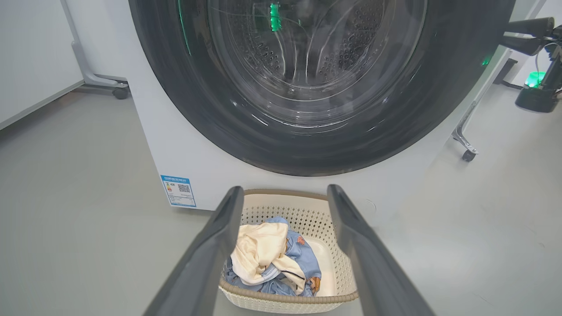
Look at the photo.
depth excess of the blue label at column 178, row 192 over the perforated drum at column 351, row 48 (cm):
17.6
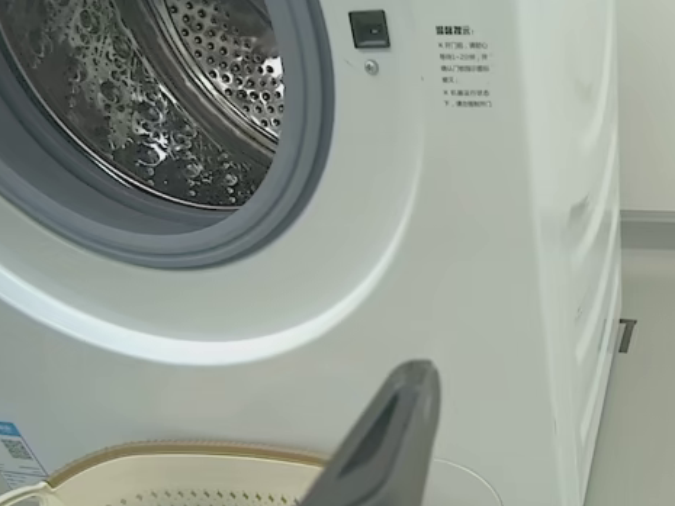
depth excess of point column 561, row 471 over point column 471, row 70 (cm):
10.0
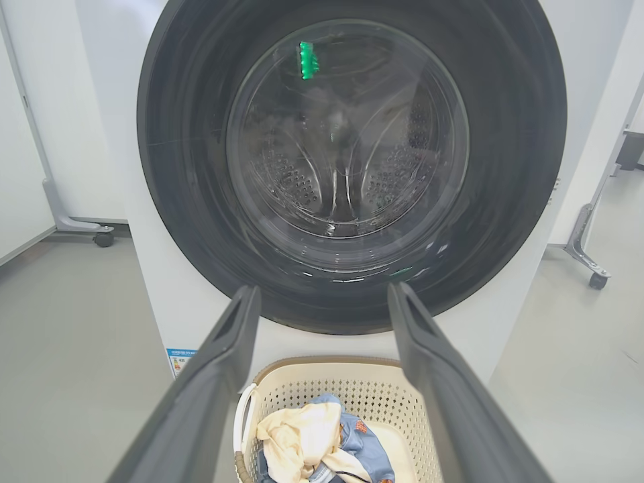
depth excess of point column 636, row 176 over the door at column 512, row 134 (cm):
210.2
